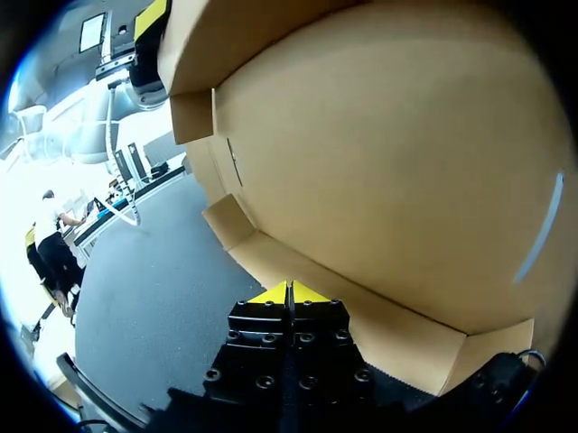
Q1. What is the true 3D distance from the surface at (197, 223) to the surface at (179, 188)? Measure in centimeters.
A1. 28.8 centimeters

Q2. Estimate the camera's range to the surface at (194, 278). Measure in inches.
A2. 5.5 inches

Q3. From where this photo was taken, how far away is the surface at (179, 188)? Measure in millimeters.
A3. 442 millimeters

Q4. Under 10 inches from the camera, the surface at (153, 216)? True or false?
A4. false

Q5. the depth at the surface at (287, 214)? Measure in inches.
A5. 4.9 inches

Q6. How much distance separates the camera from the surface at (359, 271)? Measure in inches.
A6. 3.9 inches

